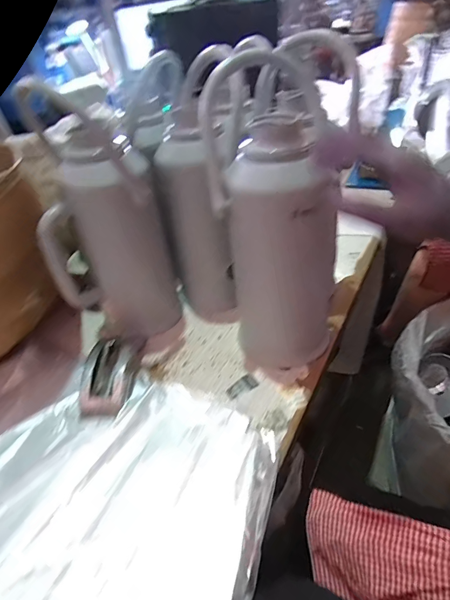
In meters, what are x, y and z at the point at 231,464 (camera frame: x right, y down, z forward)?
(0.009, 0.228, 0.519)

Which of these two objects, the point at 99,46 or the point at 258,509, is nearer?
the point at 258,509

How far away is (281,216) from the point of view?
0.535 meters

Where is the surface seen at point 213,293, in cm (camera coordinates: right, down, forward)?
(-2.5, -1.5, 83.5)

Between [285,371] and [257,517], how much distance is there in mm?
242

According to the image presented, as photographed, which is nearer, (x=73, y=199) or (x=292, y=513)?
(x=73, y=199)

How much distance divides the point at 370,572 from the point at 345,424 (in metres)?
0.754

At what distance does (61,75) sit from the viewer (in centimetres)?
214.8

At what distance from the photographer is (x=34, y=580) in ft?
1.395

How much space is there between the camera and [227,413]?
57.2 centimetres

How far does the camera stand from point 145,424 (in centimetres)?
58.4

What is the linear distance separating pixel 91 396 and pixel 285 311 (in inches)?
13.79

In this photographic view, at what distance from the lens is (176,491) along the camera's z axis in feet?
1.670

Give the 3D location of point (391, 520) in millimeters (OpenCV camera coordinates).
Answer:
(224, 297, 505)

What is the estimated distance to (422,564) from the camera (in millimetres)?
461

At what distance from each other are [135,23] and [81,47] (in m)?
0.538

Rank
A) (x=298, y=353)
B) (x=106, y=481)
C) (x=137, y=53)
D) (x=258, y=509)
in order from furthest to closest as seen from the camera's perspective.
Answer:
(x=137, y=53) > (x=298, y=353) > (x=106, y=481) > (x=258, y=509)

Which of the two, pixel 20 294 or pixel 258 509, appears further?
pixel 20 294

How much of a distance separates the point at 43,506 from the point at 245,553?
276 millimetres

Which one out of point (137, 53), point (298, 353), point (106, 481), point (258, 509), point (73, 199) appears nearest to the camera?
point (258, 509)

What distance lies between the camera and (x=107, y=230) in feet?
2.025

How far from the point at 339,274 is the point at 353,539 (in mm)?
578

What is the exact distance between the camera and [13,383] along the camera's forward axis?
0.668 metres
